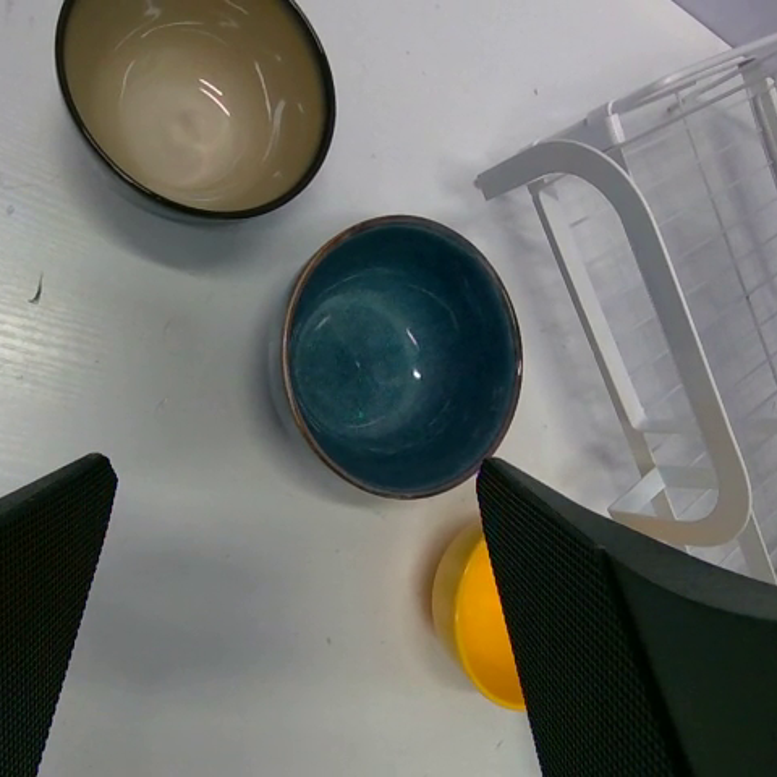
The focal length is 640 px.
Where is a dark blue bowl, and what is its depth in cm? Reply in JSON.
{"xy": [402, 355], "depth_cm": 37.7}
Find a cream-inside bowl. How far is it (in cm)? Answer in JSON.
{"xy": [196, 101], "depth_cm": 32.5}
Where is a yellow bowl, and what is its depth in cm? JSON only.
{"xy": [483, 624], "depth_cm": 38.3}
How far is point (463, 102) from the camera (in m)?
0.417
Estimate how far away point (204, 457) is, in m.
0.332
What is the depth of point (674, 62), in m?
0.512
